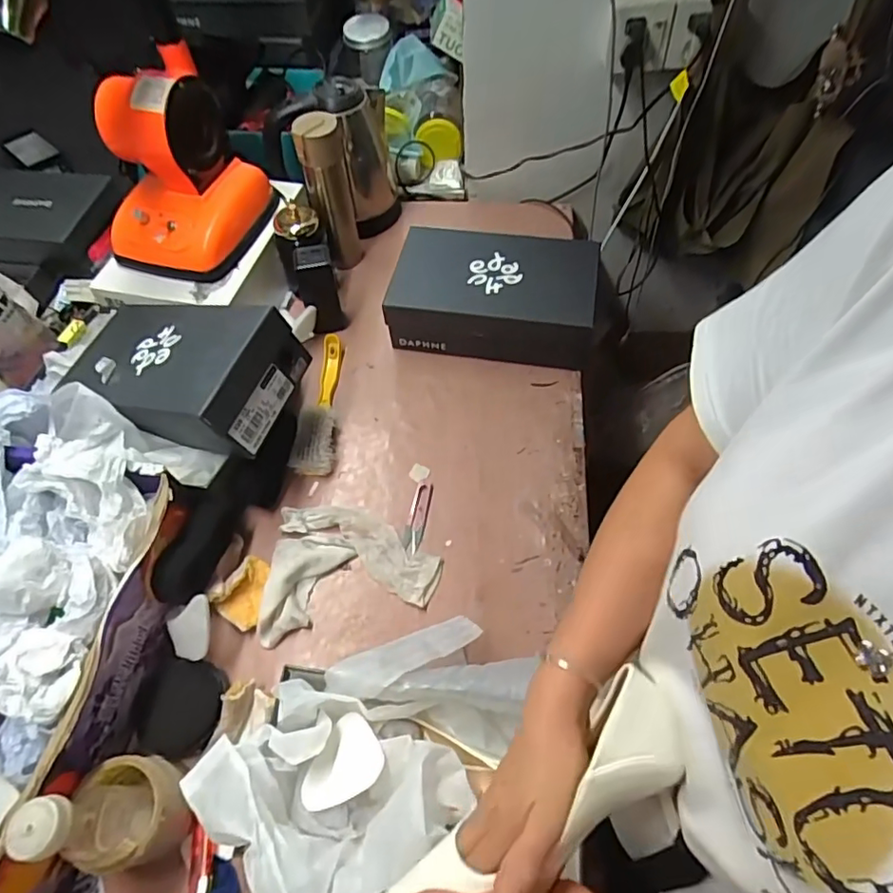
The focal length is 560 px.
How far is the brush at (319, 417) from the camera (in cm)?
80.6
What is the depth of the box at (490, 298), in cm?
84.7
